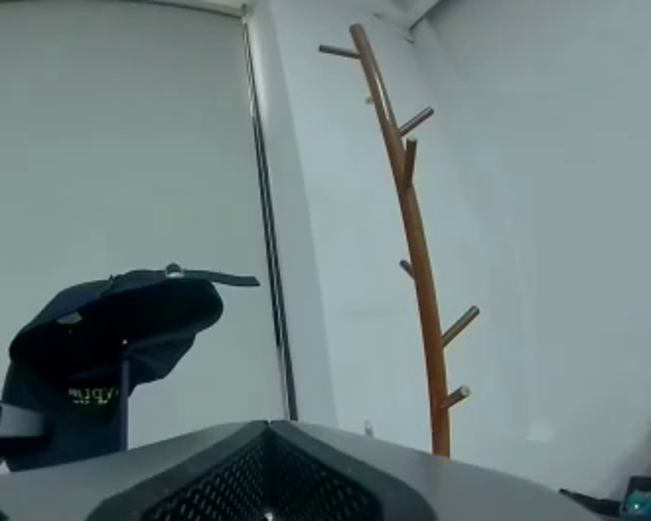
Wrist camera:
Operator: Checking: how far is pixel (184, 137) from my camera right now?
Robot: 934 millimetres or so.
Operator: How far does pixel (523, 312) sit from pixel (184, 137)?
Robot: Estimated: 1541 millimetres.
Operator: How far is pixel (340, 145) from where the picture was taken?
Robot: Looks like 987 millimetres.
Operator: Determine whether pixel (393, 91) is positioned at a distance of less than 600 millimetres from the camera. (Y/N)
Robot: N
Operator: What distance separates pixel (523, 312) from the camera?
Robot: The depth is 1207 millimetres.
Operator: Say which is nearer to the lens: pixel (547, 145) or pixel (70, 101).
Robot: Pixel (70, 101) is closest.
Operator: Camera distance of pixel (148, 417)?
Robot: Depth: 721 millimetres.
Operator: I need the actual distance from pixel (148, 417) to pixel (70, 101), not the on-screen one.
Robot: I get 1086 millimetres.
